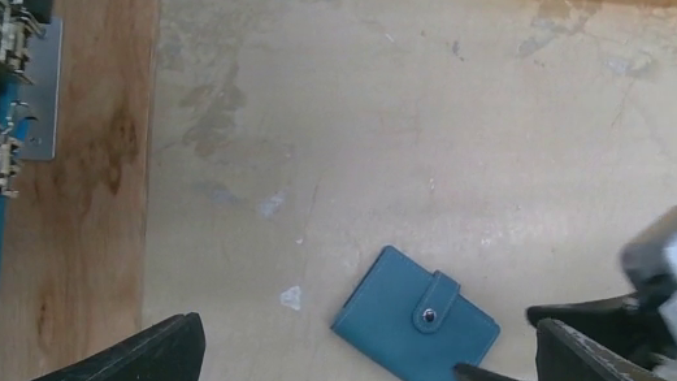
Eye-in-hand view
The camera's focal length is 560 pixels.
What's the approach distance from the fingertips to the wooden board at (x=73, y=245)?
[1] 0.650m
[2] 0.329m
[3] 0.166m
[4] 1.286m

[3]

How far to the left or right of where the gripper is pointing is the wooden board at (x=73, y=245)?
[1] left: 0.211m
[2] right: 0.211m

[1]

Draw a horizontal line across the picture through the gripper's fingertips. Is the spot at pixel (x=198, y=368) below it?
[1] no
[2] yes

[2]

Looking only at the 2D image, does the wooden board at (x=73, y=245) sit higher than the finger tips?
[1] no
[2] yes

[2]

